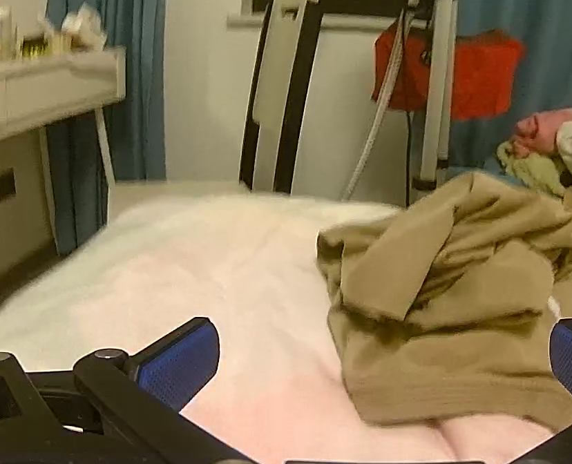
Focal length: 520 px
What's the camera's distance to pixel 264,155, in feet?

Somewhere near 4.1 ft.

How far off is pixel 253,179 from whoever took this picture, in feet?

4.6 ft or so.

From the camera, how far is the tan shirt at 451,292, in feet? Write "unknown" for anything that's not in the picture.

The tan shirt at 451,292 sits about 1.0 ft away.

